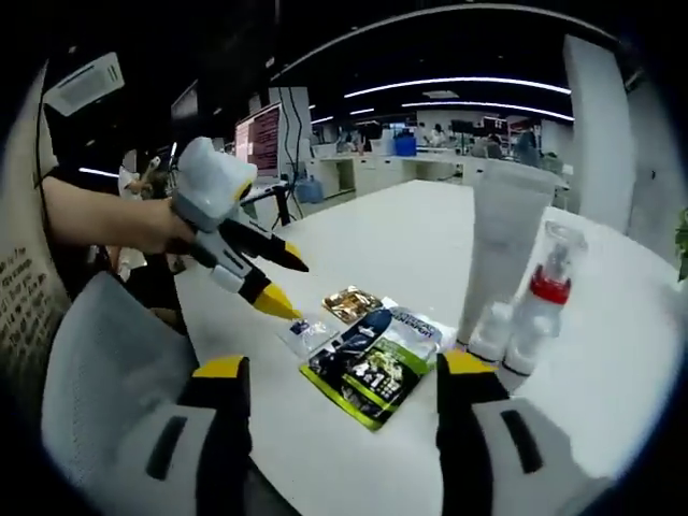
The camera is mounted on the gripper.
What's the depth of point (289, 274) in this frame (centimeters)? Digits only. 41.6
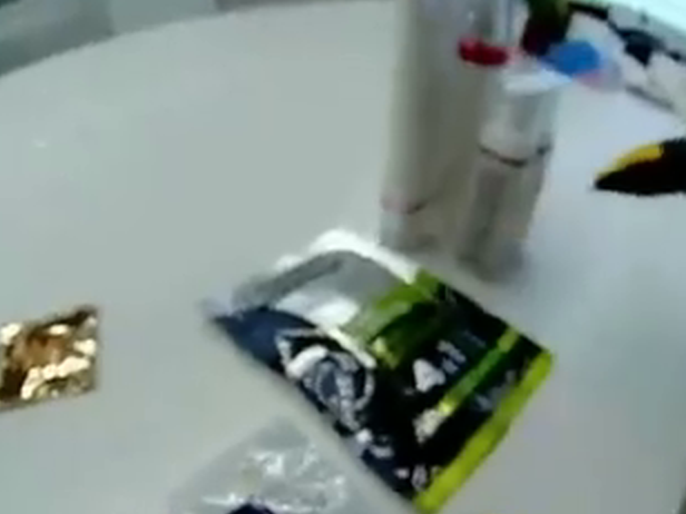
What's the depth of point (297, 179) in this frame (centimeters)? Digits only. 37.2
